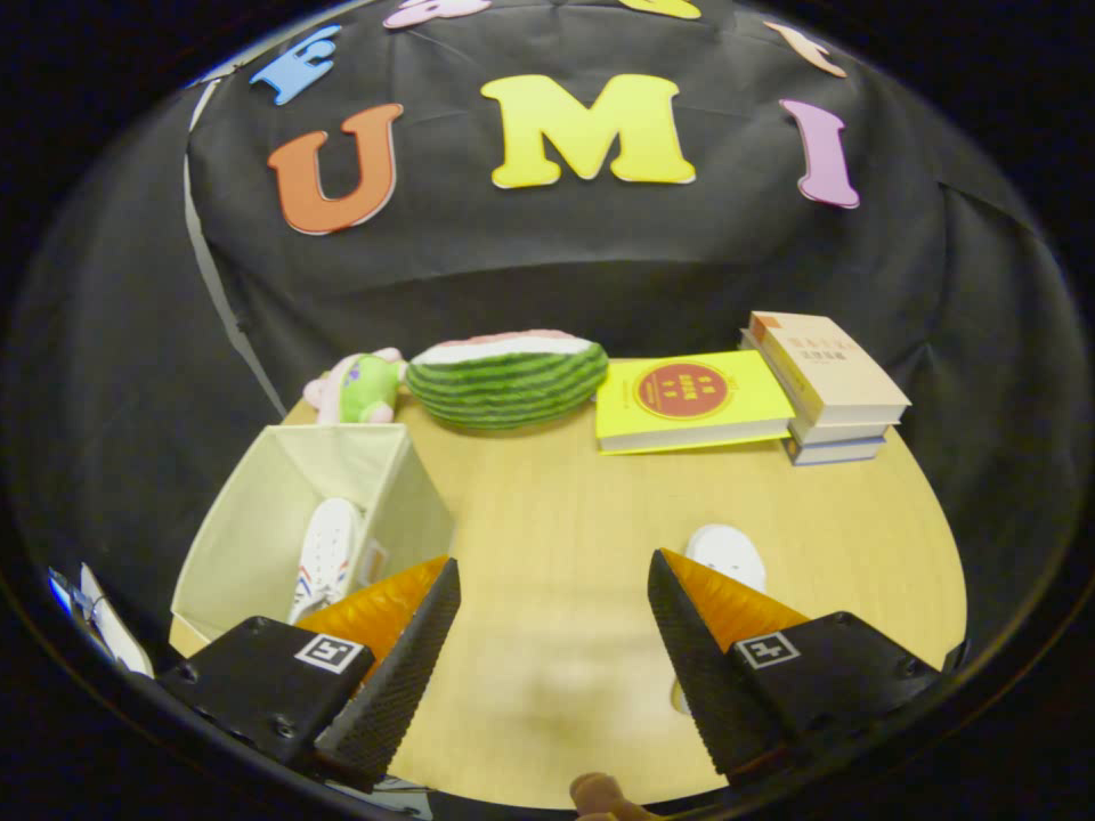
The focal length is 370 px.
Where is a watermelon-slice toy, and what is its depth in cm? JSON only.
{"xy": [505, 380], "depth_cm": 45.9}
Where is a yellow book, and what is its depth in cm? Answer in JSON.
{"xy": [691, 403], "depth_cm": 47.8}
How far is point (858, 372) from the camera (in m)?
0.402
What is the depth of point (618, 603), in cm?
30.5
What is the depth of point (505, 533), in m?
0.391
